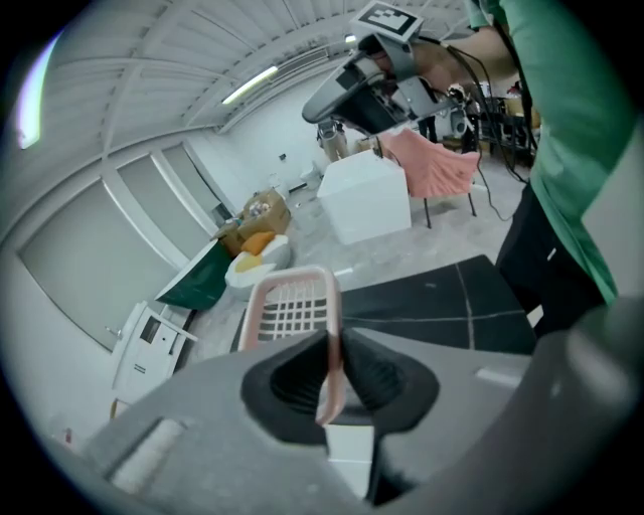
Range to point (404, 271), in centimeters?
110.3 centimeters
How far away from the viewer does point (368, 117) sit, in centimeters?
14.6 centimeters
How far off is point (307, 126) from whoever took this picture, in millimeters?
3231 millimeters
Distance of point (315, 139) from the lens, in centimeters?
343.4 centimeters
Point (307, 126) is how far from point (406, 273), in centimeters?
421.5 centimeters
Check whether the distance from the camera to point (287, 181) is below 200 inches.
yep
